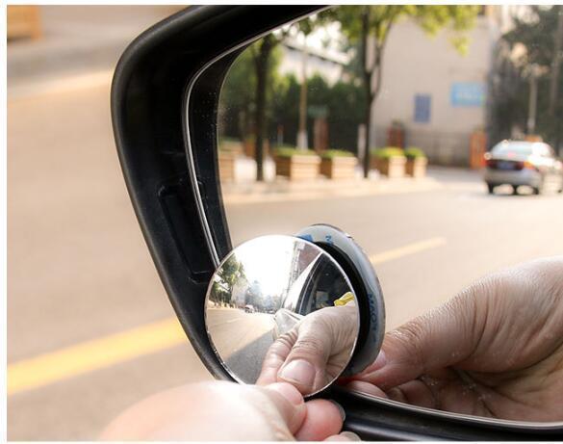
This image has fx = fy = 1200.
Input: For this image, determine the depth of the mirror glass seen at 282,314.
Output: around 37.3 cm
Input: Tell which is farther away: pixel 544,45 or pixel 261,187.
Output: pixel 261,187
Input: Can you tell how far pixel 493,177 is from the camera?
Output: around 38.9 cm
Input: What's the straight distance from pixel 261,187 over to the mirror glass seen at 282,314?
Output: around 7.9 cm
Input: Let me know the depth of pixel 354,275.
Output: around 37.3 cm
